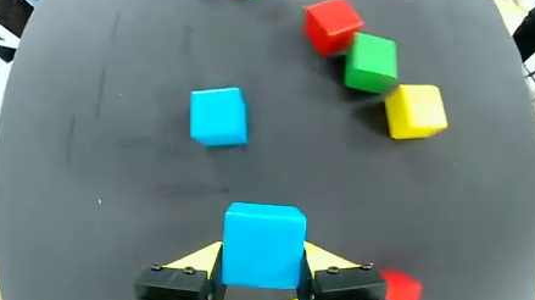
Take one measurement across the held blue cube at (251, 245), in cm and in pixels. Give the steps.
True size: about 3.1 cm
Edge pixels: (222, 243), (304, 249)
Apparent size = sqrt((304 - 222)^2 + (249 - 243)^2) = 82 px
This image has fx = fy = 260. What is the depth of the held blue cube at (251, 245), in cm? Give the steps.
Distance from the camera = focal length * true size / apparent size = 260 * 3.1 / 82 = 9.8 cm
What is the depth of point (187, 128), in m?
0.184
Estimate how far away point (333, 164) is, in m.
0.171
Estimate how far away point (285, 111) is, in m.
0.180
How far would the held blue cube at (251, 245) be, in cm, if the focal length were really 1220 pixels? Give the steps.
Distance from the camera = focal length * true size / apparent size = 1220 * 3.1 / 82 = 46.1 cm
